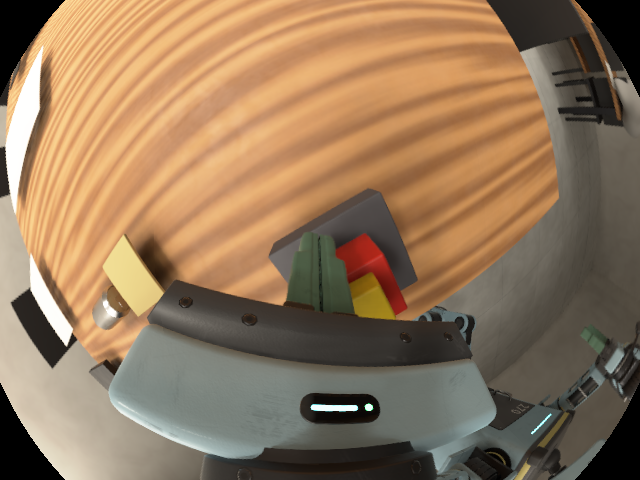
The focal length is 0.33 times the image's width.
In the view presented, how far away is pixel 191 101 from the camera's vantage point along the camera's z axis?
7.85 inches

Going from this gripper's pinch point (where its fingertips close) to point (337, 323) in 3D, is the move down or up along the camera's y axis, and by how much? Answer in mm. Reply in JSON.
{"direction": "down", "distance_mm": 22}

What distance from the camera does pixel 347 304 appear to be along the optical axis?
90 mm

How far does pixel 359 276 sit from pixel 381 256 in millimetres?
21

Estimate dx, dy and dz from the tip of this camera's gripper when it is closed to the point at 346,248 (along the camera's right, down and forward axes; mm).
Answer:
(26, 3, 26)

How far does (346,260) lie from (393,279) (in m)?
0.039

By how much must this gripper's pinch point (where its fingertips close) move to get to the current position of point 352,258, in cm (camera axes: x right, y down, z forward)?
(2.8, 1.0, 0.5)

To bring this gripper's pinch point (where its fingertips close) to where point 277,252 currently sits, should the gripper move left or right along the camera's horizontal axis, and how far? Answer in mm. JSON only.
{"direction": "left", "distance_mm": 36}

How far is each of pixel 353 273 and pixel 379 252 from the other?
2.3 centimetres

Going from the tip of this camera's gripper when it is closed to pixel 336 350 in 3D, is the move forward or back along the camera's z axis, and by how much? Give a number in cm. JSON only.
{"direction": "back", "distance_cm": 9.9}

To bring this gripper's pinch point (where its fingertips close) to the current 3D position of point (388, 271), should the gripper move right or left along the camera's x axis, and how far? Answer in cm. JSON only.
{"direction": "right", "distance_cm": 5.2}

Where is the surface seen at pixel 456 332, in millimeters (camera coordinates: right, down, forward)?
(55, 37, 67)

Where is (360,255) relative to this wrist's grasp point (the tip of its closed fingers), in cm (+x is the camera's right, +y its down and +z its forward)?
(3.3, 0.7, 0.2)

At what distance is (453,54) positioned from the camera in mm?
186

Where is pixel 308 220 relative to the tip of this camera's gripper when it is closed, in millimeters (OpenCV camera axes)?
(-11, -29, 111)

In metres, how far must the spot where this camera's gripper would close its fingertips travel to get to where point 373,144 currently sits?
0.163

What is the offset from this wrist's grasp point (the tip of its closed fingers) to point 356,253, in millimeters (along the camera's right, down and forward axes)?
(31, 6, 9)

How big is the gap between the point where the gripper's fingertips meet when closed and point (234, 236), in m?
0.158

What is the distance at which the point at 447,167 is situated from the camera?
0.814 feet

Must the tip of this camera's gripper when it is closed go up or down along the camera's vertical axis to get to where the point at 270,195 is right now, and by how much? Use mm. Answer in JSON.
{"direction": "up", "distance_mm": 59}
